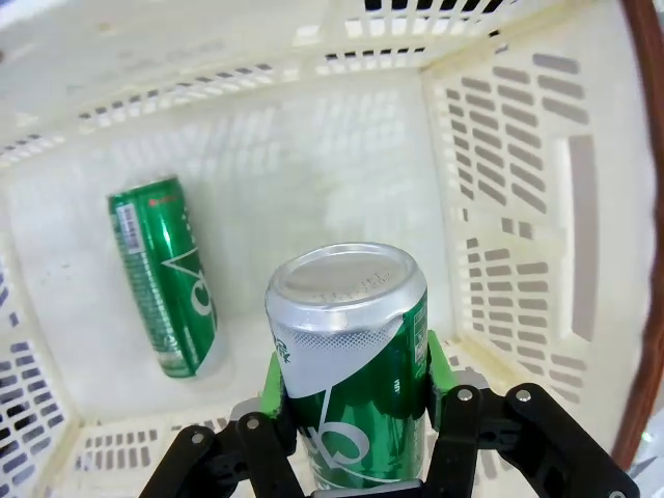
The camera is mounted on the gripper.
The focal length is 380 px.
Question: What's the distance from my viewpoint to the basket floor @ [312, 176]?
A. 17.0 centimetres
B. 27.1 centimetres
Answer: B

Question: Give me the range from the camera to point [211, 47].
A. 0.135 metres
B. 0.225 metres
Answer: A

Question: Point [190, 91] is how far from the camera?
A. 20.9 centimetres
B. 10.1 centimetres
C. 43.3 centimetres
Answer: A

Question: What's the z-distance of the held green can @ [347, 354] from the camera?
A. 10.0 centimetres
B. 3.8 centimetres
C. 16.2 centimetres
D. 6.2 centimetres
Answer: A

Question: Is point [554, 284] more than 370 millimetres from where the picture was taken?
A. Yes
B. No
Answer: B

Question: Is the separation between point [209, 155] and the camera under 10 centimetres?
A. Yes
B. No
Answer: B

